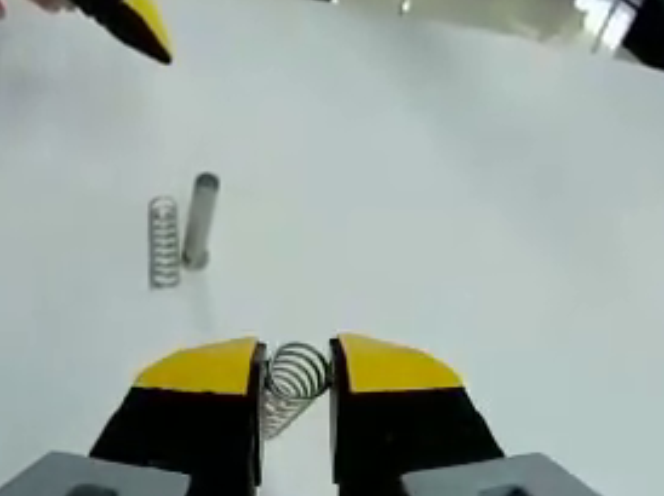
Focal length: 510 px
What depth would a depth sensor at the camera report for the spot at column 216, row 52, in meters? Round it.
0.40
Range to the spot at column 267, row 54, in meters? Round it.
0.42
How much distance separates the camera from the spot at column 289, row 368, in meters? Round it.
0.13
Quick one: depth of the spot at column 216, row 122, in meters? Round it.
0.34
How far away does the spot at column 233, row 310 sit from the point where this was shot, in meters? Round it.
0.25
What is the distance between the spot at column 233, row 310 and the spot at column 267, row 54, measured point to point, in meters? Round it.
0.26
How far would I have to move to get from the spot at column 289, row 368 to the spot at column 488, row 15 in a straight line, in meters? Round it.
3.30
